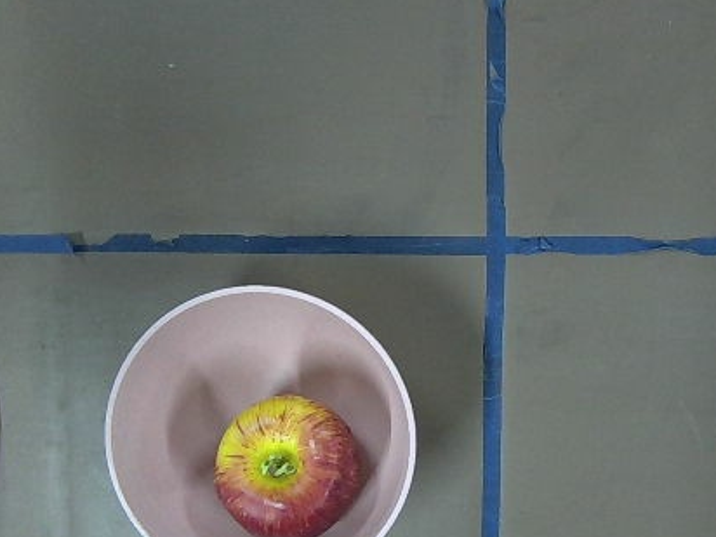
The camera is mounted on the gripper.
The real-world distance between pixel [591, 357] and pixel [242, 364] is approximately 7.6 inches.
As the crow flies, pixel [153, 146] to pixel [113, 291] is 3.3 inches.
The distance from the camera to pixel [591, 357] is 16.9 inches.
The distance from the camera to pixel [445, 72] comes out to 16.9 inches.
Pixel [7, 327] lies at a distance from pixel [278, 216] of about 6.6 inches.
